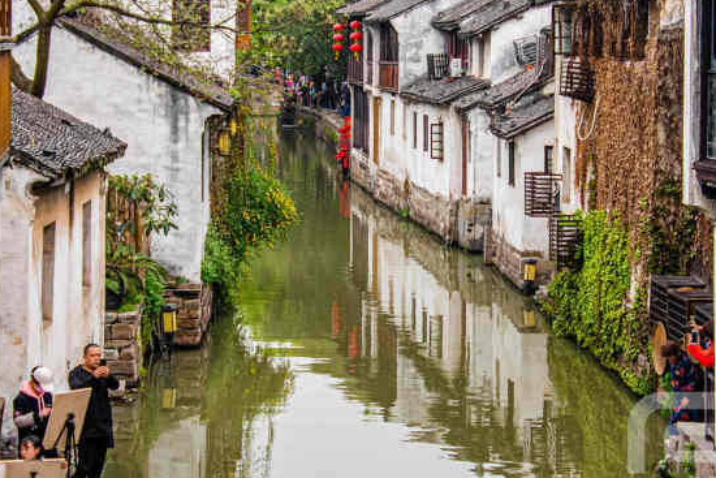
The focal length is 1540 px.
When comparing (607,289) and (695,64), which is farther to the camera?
(607,289)

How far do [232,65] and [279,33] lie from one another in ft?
17.5

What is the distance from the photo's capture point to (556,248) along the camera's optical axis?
92.5ft

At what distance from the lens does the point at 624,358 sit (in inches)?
896

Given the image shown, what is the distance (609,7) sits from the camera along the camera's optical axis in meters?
26.3

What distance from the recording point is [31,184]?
16358 millimetres

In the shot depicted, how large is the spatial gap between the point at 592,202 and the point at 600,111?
161cm

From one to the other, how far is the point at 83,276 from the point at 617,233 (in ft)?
27.9

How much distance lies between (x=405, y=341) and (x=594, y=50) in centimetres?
627

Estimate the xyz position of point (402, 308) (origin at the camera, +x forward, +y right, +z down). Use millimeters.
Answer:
(30254, 882, 1353)

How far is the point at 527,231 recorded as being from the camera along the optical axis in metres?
32.5

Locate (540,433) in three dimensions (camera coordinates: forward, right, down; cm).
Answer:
(1999, 238, 252)

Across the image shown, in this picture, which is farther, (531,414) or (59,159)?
(531,414)

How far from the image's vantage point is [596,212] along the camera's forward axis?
26.4m

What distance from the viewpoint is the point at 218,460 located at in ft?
60.6

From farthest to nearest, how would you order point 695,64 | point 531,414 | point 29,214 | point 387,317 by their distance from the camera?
point 387,317 → point 531,414 → point 29,214 → point 695,64

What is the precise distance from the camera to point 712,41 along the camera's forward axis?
13219 mm

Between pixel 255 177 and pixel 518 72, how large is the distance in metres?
11.6

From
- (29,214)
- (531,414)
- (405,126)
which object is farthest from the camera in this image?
(405,126)

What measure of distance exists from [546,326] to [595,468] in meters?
10.2

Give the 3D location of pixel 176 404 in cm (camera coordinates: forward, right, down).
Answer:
(2148, -251, 229)

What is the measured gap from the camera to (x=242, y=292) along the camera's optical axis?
106 ft

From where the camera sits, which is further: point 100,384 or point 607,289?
point 607,289
